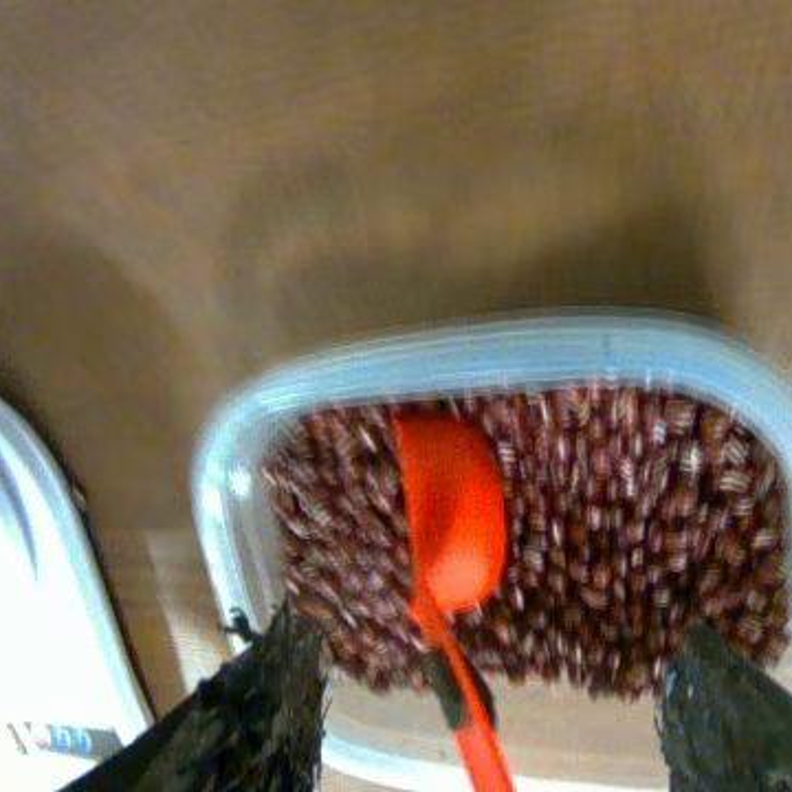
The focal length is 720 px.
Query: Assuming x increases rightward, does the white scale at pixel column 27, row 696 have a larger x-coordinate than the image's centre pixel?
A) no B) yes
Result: A)
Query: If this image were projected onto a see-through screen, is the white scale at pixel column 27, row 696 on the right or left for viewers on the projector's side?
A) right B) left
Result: B)
